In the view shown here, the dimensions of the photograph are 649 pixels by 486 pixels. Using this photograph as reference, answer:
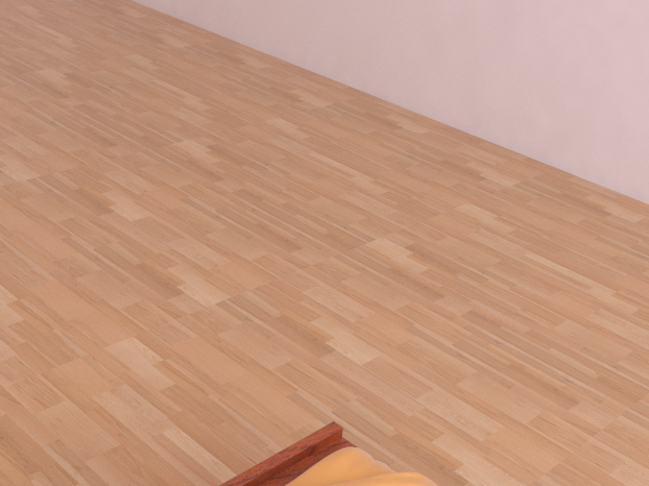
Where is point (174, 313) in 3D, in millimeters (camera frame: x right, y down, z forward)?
(-324, 153, 2009)

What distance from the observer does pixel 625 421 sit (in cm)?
178

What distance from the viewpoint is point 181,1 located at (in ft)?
13.5

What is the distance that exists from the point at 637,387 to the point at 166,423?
3.15 feet

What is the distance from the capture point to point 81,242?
2261mm

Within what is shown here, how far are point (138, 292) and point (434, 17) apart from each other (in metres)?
1.57

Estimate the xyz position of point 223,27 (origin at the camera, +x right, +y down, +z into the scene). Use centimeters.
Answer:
(-42, -89, 394)

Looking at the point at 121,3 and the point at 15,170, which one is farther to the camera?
the point at 121,3

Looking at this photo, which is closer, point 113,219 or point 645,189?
point 113,219

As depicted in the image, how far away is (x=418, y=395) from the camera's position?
5.92ft

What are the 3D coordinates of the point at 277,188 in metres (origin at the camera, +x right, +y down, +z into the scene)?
(-0.13, -0.15, 2.63)

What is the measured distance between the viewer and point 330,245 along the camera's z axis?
2346 millimetres

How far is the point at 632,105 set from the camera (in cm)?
269

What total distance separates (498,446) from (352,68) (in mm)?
2072

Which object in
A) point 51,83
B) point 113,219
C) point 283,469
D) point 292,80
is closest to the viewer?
point 283,469

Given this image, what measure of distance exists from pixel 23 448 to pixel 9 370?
240mm

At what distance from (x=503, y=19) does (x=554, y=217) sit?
72 centimetres

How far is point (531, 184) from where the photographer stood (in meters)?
2.81

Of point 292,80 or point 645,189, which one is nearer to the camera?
point 645,189

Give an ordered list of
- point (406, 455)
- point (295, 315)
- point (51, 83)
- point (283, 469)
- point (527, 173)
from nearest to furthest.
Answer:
point (283, 469) → point (406, 455) → point (295, 315) → point (527, 173) → point (51, 83)

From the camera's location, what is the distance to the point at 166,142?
2.87 m

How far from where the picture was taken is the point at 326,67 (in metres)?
3.57

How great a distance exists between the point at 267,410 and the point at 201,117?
5.15 ft
